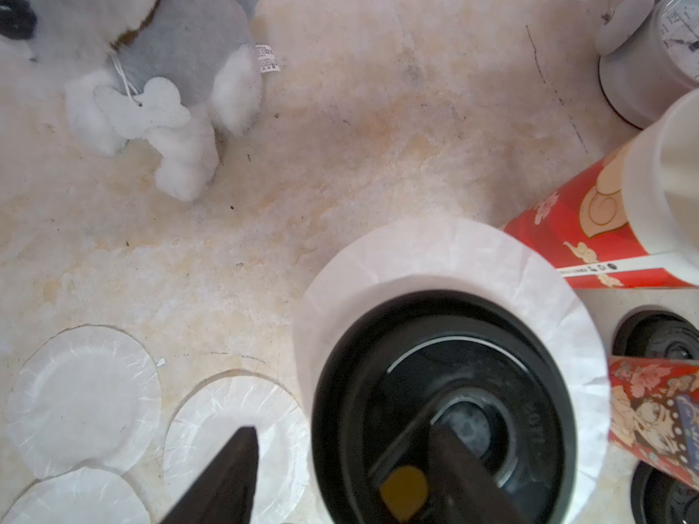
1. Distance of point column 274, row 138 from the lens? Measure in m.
about 0.307 metres
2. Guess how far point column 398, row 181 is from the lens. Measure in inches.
about 12.2 inches
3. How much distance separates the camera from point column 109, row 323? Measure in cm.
about 26.8 centimetres
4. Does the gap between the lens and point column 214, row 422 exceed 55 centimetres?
no
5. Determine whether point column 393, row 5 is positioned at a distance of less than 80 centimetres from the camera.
yes
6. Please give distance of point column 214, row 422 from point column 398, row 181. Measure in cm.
about 25.9 centimetres
